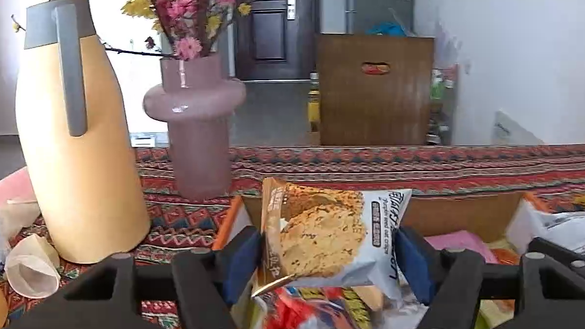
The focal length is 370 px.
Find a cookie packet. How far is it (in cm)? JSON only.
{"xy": [323, 236], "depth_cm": 14.0}
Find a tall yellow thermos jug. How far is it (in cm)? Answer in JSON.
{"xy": [73, 134], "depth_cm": 28.9}
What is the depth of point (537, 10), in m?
1.158
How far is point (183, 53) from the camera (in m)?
0.401
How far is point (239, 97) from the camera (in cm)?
48.4
